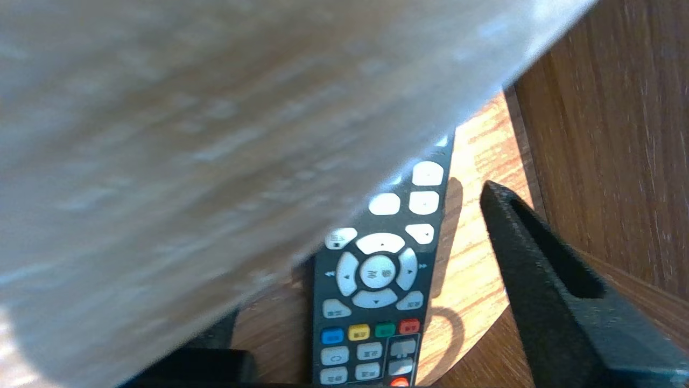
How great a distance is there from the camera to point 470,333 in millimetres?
172

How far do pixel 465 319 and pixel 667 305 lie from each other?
75 millimetres

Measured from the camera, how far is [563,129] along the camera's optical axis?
0.131m

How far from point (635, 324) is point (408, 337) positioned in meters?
0.083

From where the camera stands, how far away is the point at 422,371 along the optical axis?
170 mm

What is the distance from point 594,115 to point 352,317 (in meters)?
0.109

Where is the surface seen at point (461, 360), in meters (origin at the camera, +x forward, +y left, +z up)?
(0.176, -0.059, -0.082)

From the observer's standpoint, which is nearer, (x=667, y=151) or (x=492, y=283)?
(x=667, y=151)

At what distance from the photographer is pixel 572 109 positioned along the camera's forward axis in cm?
12.3

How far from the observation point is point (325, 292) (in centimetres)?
12.6

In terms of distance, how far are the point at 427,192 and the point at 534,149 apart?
0.198 feet

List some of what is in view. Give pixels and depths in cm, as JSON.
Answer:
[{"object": "remote control", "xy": [376, 318], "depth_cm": 13.3}, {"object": "open drawer", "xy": [478, 156], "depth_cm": 14.6}]

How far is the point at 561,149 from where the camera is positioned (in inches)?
5.36

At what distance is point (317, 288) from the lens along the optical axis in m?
0.124

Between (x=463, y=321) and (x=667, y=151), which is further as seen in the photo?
(x=463, y=321)

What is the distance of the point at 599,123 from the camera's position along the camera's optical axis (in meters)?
0.116

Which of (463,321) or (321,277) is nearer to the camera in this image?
(321,277)

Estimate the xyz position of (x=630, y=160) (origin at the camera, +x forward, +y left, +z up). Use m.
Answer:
(0.112, -0.092, 0.012)
